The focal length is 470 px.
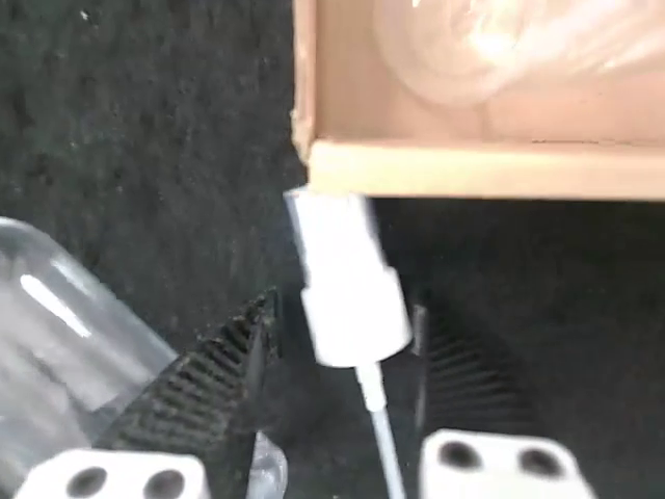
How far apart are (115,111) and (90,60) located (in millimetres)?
13

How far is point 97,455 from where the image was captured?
7.9 centimetres

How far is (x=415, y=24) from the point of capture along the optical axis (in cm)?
10.8

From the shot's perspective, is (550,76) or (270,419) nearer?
(550,76)

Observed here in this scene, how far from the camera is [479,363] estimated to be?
103 millimetres

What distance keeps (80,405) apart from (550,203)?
0.446 ft

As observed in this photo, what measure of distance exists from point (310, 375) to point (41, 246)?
0.255 feet

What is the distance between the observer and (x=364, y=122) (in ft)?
0.372

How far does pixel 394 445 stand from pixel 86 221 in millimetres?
102

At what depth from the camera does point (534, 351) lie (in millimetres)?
130

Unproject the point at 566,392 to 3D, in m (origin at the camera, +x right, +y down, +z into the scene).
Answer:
(0.068, 0.042, 0.133)

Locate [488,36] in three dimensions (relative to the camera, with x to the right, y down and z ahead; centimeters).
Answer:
(3.7, -4.7, 10.9)

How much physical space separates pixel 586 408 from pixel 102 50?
15.8 cm

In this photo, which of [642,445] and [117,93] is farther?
[642,445]

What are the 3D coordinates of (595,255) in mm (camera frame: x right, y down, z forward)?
(70, 3, 124)

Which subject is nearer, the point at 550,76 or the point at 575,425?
the point at 550,76

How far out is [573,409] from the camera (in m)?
0.135

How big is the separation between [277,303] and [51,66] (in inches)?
3.10

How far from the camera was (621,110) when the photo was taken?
0.112m

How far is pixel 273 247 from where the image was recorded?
0.122 meters

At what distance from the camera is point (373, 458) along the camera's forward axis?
5.42 inches
